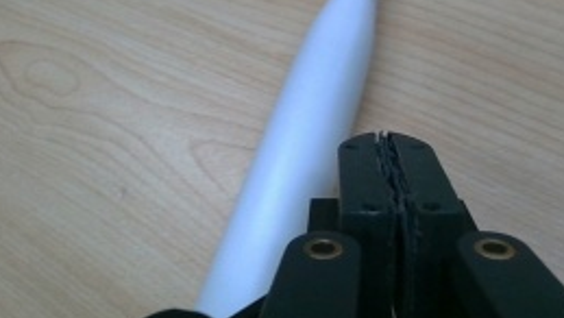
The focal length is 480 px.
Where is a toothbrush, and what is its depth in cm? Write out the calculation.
Position in the image: (316, 99)
Edges: (280, 88), (353, 116)
Apparent span = sqrt((353 - 280)**2 + (116 - 88)**2) = 78 px
Physical span ~ 2.5 cm
Distance from the camera = focal length * physical span / apparent span = 480 * 2.5 / 78 = 15.4 cm
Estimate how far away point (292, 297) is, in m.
0.06
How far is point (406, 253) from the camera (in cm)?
7.7
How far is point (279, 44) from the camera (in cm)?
17.5
